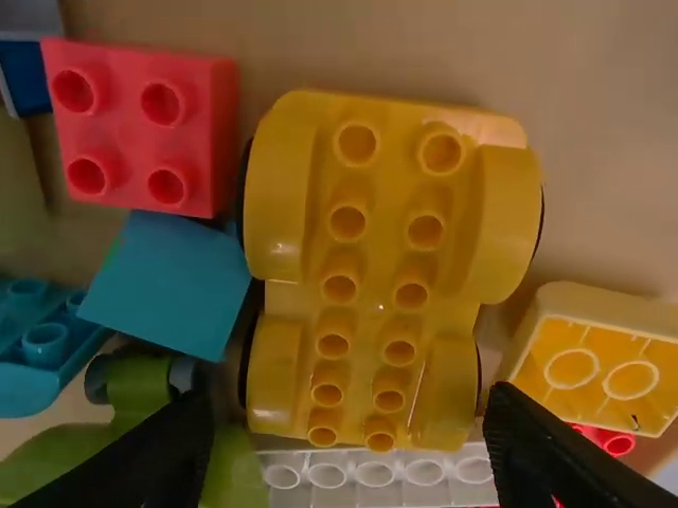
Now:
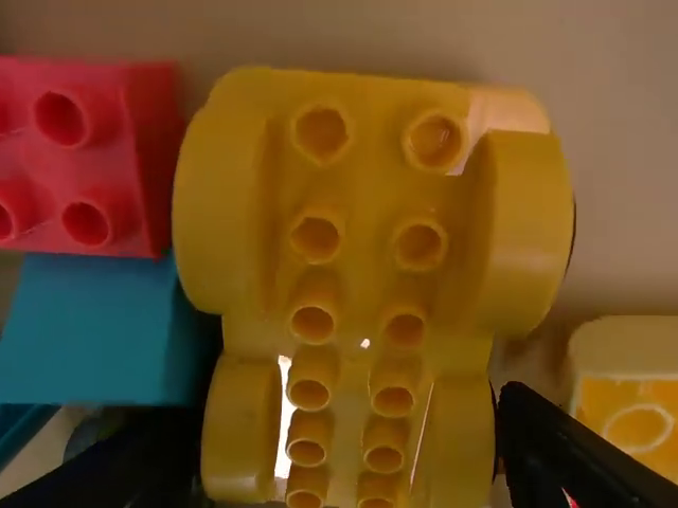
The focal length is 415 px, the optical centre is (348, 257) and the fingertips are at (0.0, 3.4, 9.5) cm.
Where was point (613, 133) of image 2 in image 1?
[578, 143]
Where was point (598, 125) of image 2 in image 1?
[566, 136]
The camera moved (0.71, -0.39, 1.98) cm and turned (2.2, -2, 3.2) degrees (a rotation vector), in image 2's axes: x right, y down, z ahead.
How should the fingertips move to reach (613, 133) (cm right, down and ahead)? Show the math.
In image 1: (578, 143)
Lens distortion: small
Without the rotation = (578, 143) rotated by (-2.2, 2, -3.2) degrees = (588, 145)
Disparity in x = 588 - 613 = -25 px
Pixels from centre = 588 - 348 = 240 px
Depth = (focal length * move right - pixels from centre * move ahead) / disparity = (415 * 0.71 - 240 * 1.98) / (-25) = (294.65 - 475.2) / (-25) = -180.55 / (-25) = 7.2 cm
Right of the camera = (x - centre x) * depth / focal length = (613 - 348) * 7.2 / 415 = 4.6 cm
Down from the camera = (y - centre y) * depth / focal length = (133 - 257) * 7.2 / 415 = -2.2 cm
From the fingertips = (right, down, depth) - fingertips = (4.6, -2.2, 7.2) - (0.0, 3.4, 9.5) = (4.6, -5.6, -2.3) cm
Between the fingers? no
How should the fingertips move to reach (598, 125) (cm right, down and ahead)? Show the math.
In image 1: (566, 136)
Lens distortion: small, but the shift is too small to rely on once the turn is undone
Depth ~ 7.9 cm
Right of the camera = (x - centre x) * depth / focal length = (598 - 348) * 7.9 / 415 = 4.8 cm
Down from the camera = (y - centre y) * depth / focal length = (125 - 257) * 7.9 / 415 = -2.5 cm
From the fingertips = (right, down, depth) - fingertips = (4.8, -2.5, 7.9) - (0.0, 3.4, 9.5) = (4.8, -5.9, -1.6) cm
Between the fingers? no
